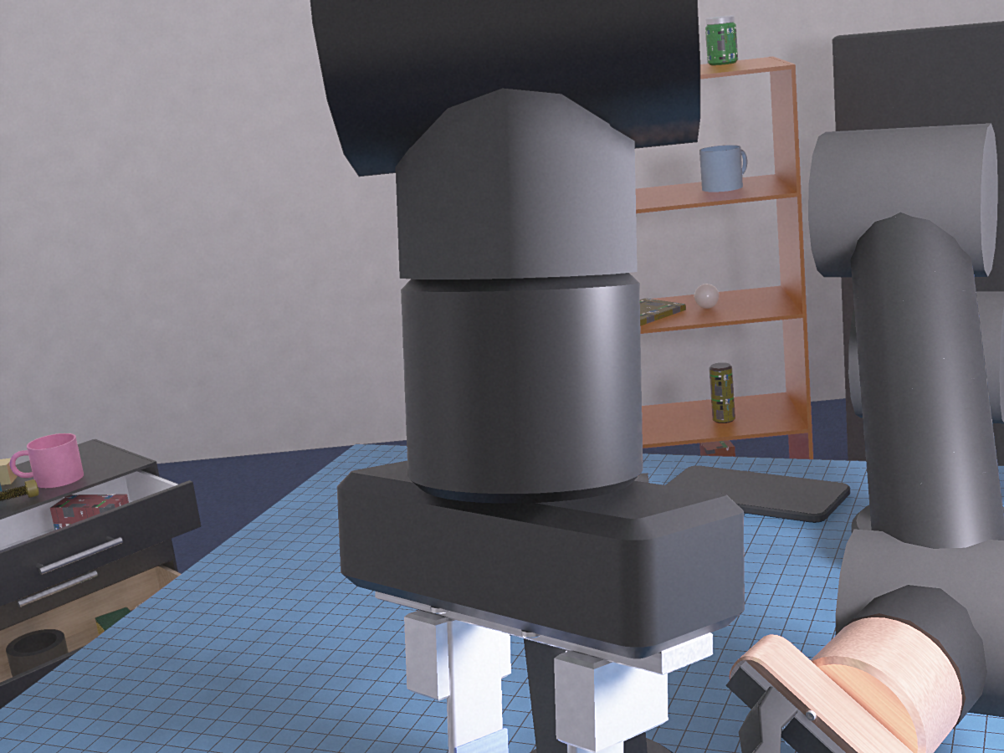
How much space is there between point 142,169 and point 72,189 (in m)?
0.219

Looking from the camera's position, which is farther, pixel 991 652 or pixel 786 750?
pixel 786 750

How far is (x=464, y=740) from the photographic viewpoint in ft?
1.225

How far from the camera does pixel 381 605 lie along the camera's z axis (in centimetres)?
107.6

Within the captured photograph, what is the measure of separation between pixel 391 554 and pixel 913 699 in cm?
37.0

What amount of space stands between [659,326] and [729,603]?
8.682 feet

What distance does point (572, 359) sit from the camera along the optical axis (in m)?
0.322

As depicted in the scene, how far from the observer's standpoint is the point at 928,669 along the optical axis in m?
0.654

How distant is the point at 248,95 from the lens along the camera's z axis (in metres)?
3.799

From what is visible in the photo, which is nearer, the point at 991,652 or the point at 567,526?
the point at 567,526

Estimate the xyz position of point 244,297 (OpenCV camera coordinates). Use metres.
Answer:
(-0.765, -0.235, 3.971)

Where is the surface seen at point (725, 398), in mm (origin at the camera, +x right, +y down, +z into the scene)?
(515, 51, 3072)

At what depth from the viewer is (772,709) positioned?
630mm

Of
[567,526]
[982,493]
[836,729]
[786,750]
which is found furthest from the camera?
[786,750]

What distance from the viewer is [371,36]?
1.008ft

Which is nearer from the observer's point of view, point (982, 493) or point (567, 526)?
point (567, 526)

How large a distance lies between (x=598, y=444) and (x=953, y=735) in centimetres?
58.6

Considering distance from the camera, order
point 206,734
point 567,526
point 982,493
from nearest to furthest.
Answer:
point 567,526, point 982,493, point 206,734

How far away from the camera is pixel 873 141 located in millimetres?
845

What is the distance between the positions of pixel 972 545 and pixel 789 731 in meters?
0.166

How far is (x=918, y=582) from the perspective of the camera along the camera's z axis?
2.337 ft

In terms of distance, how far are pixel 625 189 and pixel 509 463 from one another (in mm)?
74

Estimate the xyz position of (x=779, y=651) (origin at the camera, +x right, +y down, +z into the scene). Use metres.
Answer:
(0.136, 0.135, 0.657)
